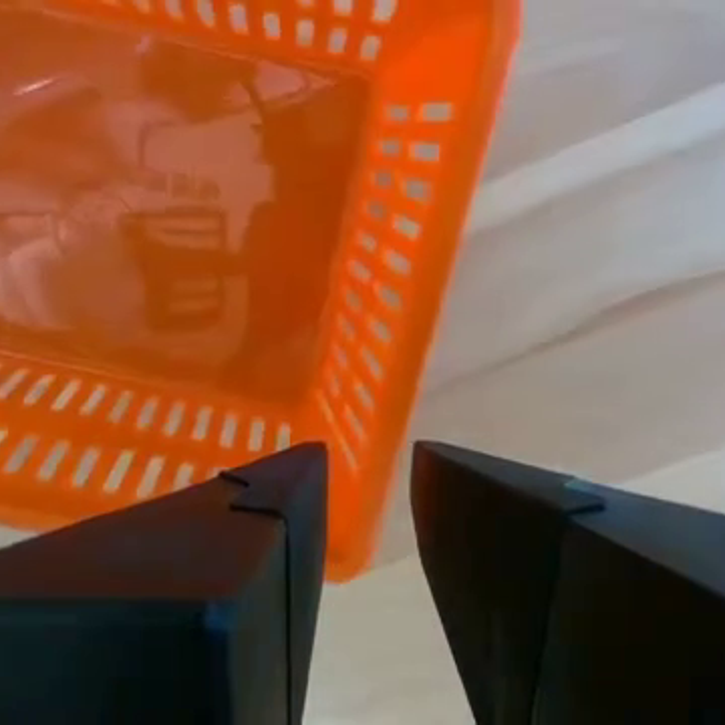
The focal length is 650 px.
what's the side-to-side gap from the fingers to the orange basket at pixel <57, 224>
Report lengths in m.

For the orange basket at pixel <57, 224>: 0.073 m left.

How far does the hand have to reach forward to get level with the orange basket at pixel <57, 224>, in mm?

Around 69 mm to go.

